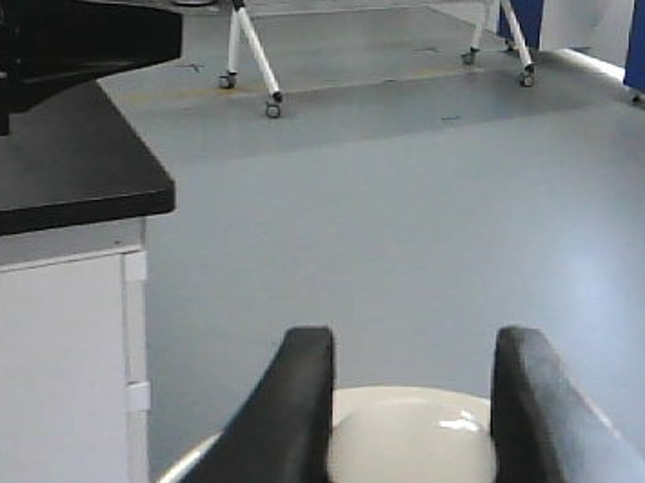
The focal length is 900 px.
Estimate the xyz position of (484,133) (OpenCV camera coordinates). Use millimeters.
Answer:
(649, -434, 3530)

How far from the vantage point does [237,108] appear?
12.399 feet

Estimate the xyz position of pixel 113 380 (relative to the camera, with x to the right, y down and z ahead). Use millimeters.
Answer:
(-221, 147, 1000)

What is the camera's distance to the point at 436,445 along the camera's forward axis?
0.357 ft

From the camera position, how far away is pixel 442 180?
305.9cm

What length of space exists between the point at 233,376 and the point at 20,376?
1043mm

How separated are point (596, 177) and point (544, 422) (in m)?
3.181

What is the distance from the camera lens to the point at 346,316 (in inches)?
87.23

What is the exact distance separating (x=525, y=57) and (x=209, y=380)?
9.227 ft

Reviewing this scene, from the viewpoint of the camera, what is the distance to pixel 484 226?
2.725 m

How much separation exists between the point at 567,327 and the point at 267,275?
0.794m

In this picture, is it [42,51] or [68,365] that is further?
[68,365]

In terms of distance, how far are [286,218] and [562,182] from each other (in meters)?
1.008

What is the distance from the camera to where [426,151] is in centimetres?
332.0

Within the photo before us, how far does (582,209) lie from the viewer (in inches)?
112.18

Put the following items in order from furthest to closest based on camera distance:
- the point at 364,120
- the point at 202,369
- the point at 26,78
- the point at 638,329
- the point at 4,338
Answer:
1. the point at 364,120
2. the point at 638,329
3. the point at 202,369
4. the point at 4,338
5. the point at 26,78

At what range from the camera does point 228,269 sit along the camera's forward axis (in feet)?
7.982

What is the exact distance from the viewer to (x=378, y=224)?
272.7cm

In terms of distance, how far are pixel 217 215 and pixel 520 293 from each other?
37.98 inches

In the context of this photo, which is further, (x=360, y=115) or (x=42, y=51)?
(x=360, y=115)

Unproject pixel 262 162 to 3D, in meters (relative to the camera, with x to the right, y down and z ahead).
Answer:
(-0.211, -0.281, 3.185)

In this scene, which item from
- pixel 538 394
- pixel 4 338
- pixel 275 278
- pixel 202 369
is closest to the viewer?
pixel 538 394

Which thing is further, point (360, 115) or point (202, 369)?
point (360, 115)
